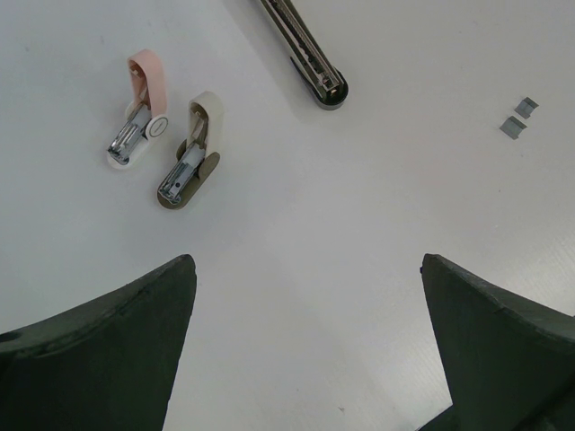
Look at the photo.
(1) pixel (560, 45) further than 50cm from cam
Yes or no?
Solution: no
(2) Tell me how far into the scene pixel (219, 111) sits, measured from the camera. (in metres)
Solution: The camera is 0.303m from pixel (219, 111).
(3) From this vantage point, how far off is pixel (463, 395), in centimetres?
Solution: It's about 10.7cm away.
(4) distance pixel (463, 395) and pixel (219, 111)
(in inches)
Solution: approx 10.1in
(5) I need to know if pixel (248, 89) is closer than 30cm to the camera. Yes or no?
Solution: no
